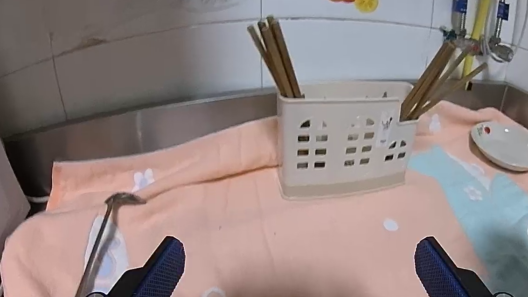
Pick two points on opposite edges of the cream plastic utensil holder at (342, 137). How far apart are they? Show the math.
True size ≈ 15.3 cm
Edges: (344, 82), (350, 193)
Size in pixels = √((350 - 344)² + (193 - 82)²) = 111 px
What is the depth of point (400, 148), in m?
0.38
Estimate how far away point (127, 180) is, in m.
0.38
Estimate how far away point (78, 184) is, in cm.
35.2
